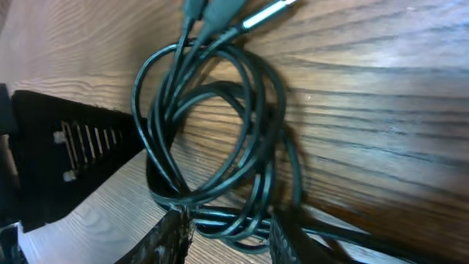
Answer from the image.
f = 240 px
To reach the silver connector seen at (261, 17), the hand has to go right.
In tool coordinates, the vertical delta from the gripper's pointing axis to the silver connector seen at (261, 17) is 0.073 meters up.
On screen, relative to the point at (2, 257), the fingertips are higher.
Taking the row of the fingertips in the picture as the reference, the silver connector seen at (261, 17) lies above it.
